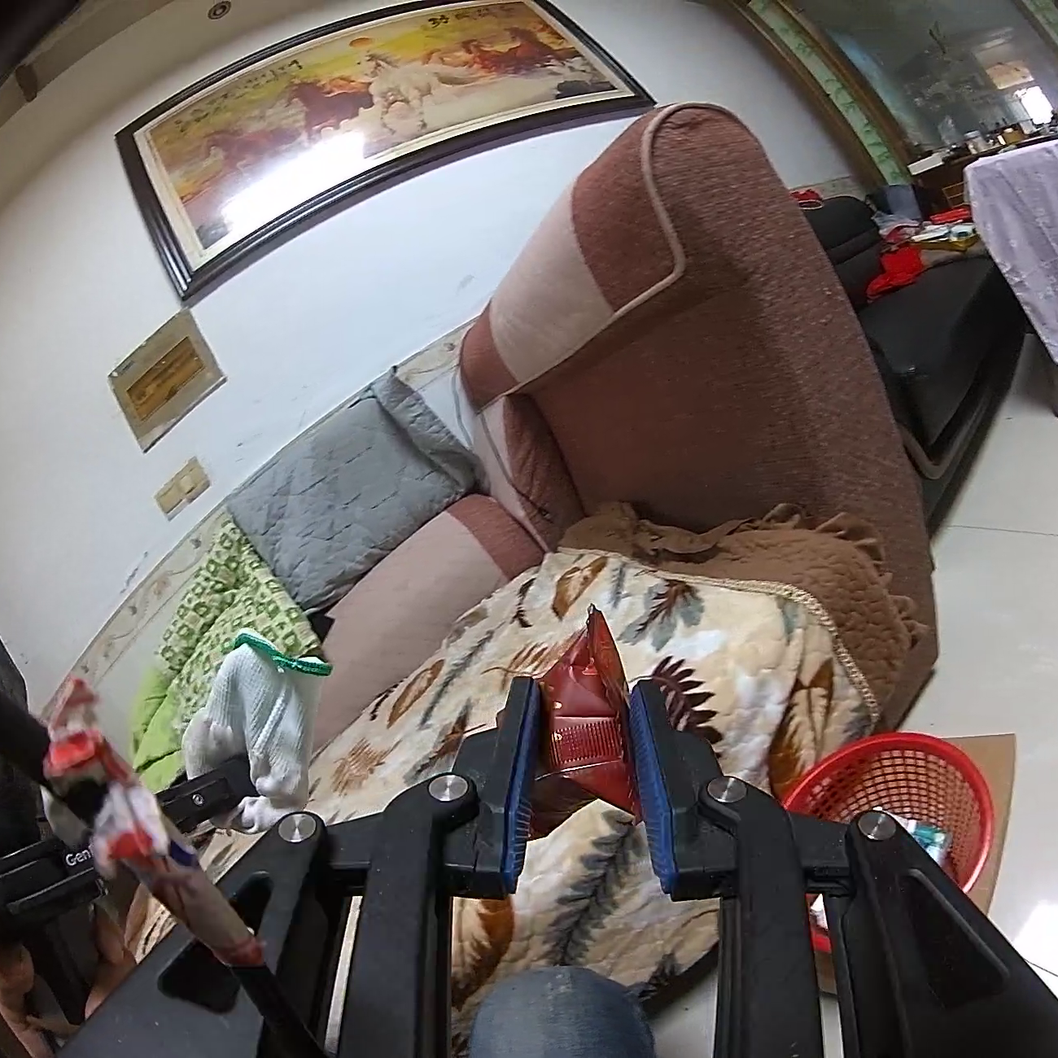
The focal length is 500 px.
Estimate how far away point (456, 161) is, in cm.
120.2
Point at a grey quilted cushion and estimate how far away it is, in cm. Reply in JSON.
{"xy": [373, 472], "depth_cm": 110.8}
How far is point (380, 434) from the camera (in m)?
1.115
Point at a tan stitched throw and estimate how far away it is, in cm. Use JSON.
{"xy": [735, 652], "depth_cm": 46.8}
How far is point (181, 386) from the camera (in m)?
0.981
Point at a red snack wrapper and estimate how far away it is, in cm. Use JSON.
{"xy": [586, 744], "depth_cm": 10.5}
